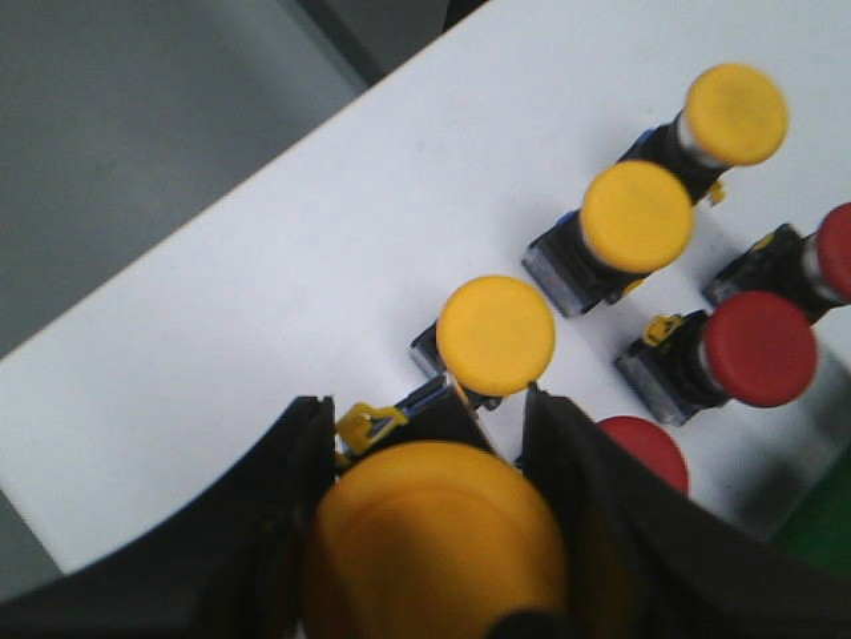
the red-capped button at (758, 340)–the yellow button at (495, 325) distance:
8.7 cm.
the red-capped button at (758, 340) width across:
3.7 cm.
the yellow button at (495, 325) width across:
3.7 cm.
